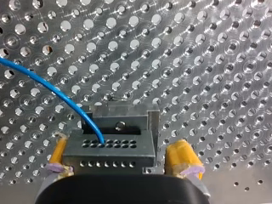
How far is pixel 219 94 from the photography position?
0.875ft

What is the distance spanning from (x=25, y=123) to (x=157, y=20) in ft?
0.549

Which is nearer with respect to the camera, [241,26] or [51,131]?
[241,26]

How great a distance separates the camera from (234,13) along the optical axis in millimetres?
234

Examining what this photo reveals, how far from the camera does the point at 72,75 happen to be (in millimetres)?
244

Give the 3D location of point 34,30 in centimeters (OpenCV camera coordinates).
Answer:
(-9.0, -6.3, 22.3)

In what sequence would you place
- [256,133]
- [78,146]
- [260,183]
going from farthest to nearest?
[260,183], [256,133], [78,146]

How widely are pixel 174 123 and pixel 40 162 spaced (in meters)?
0.157

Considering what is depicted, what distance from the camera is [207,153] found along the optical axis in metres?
0.297

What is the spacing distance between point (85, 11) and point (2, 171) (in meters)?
0.202

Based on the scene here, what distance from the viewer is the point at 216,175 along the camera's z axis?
0.313 metres

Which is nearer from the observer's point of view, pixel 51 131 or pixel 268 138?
pixel 51 131

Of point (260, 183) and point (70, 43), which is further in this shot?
point (260, 183)

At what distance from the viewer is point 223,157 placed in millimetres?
302

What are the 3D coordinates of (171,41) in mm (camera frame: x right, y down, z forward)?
(32, -55, 240)

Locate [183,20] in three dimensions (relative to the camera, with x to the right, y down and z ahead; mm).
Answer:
(42, -72, 232)

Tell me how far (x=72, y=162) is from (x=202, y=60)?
17.4 centimetres

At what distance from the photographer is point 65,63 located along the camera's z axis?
0.238 metres

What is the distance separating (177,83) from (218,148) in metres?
0.096

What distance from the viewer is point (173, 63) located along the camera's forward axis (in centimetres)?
24.8

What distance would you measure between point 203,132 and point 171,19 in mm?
127

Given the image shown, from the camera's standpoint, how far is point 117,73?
0.247 meters

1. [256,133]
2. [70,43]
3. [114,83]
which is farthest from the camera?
[256,133]
